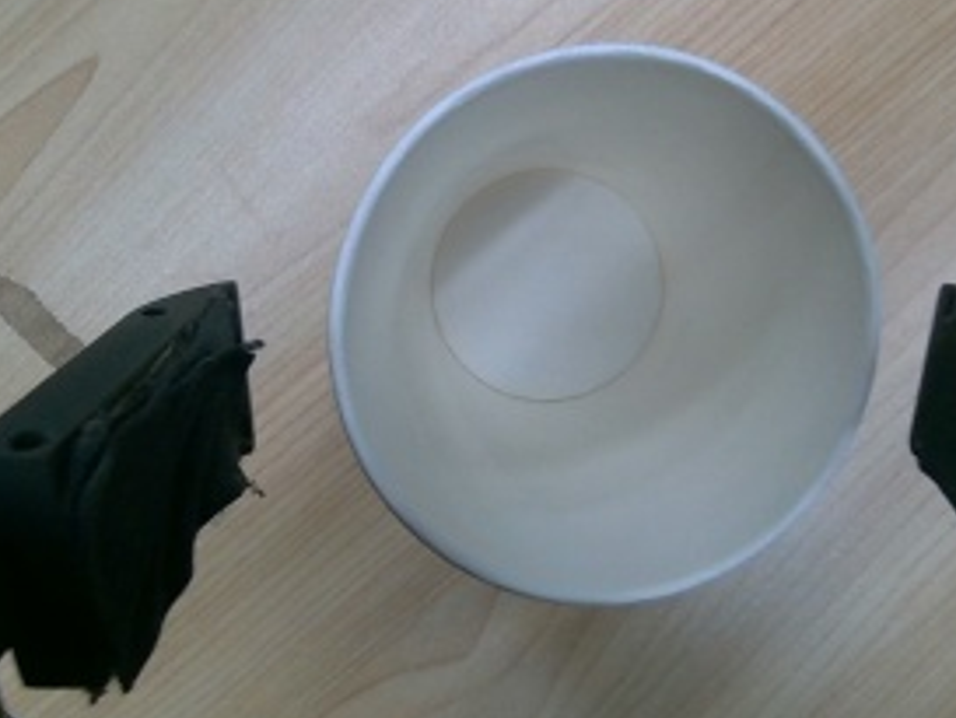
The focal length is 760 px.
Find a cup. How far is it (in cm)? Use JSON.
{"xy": [604, 313], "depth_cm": 18.0}
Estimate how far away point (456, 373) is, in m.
0.176
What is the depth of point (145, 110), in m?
0.172
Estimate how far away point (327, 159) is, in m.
0.174
